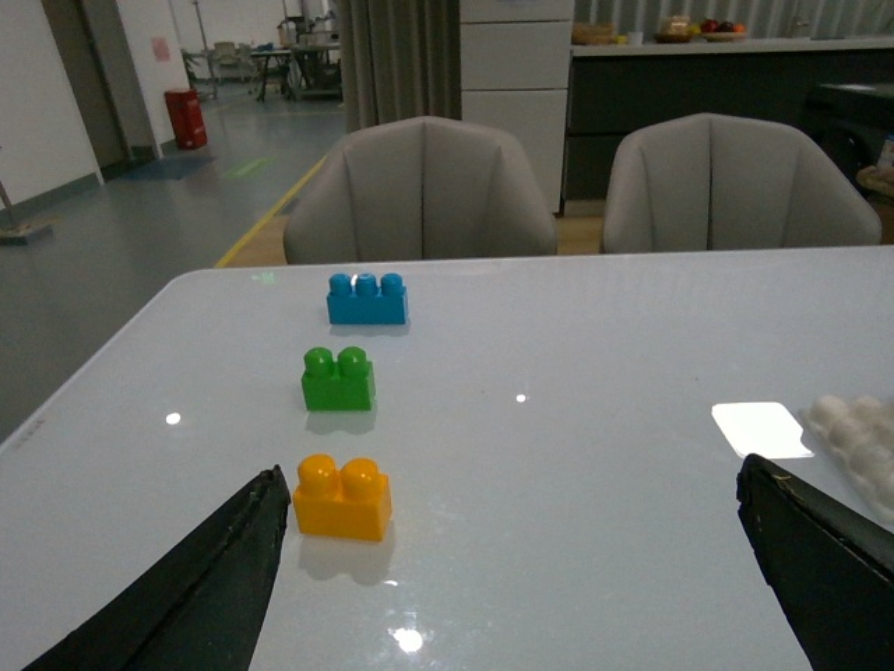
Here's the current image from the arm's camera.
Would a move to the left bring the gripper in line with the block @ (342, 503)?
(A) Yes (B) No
(A) Yes
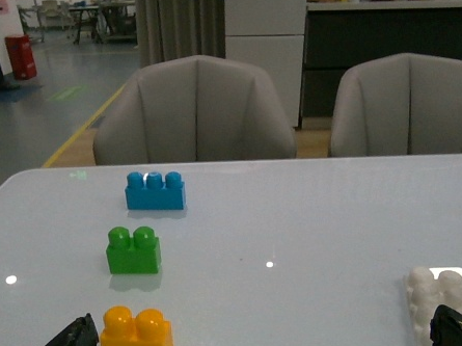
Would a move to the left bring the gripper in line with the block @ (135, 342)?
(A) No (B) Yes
(B) Yes
